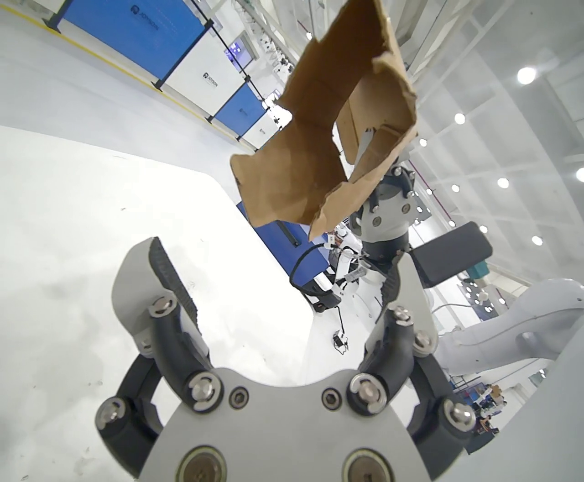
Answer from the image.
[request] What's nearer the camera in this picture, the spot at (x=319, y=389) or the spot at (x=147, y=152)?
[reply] the spot at (x=319, y=389)
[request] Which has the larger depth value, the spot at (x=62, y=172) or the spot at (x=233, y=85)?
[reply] the spot at (x=233, y=85)
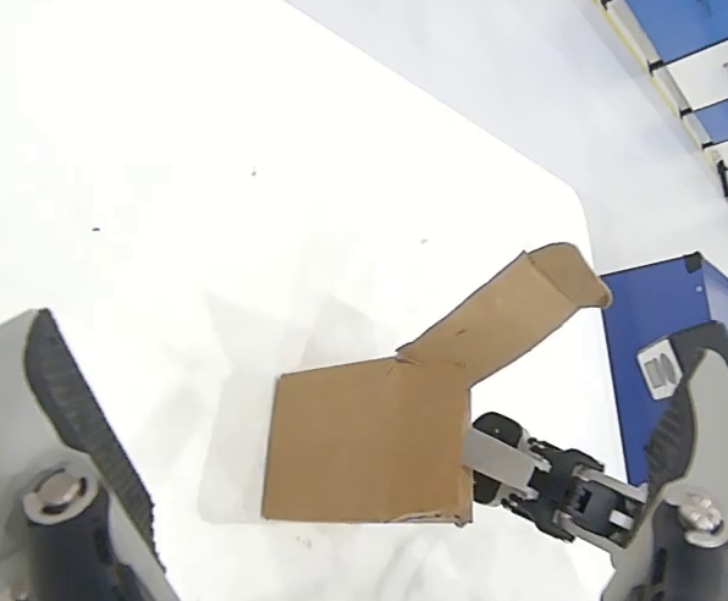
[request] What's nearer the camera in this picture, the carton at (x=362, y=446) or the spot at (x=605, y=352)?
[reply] the carton at (x=362, y=446)
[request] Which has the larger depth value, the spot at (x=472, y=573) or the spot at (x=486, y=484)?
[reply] the spot at (x=472, y=573)
